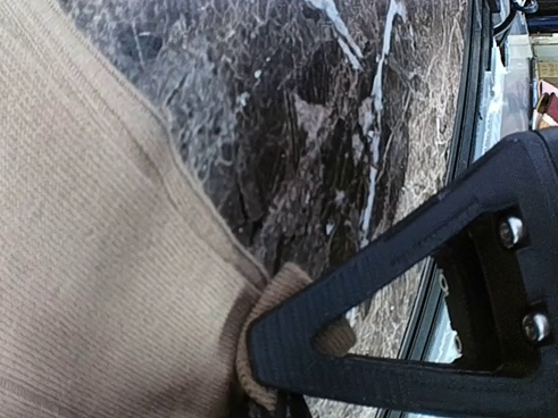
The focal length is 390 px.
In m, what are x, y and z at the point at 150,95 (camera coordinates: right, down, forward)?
(-0.026, -0.023, 0.074)

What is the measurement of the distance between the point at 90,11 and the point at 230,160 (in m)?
0.05

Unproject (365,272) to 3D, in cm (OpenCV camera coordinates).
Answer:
(1.9, 1.4, 8.3)

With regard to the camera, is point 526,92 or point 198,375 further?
point 526,92

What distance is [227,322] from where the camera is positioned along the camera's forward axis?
0.10 m

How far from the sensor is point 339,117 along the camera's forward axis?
12.6 cm

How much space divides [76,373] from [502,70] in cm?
43.9

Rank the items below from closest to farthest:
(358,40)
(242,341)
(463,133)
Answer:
(242,341), (358,40), (463,133)

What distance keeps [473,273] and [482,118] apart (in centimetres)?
23.2

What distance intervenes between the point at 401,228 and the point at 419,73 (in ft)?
0.41

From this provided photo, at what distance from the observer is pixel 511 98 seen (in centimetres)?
39.7

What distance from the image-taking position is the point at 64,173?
6.3 centimetres

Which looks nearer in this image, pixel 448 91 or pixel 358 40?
pixel 358 40

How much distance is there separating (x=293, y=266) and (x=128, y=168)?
57 mm

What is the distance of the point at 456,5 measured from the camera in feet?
0.76

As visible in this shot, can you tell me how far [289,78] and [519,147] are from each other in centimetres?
6.4

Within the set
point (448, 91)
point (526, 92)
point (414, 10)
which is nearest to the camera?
point (414, 10)

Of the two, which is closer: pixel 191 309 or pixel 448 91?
pixel 191 309

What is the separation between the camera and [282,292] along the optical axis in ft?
0.35

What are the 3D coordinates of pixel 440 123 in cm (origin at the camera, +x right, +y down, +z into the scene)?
(9.1, -4.7, 20.3)

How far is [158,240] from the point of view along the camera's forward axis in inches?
3.13

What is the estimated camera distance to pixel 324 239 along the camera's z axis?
0.411ft

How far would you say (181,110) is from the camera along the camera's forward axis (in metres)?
0.08
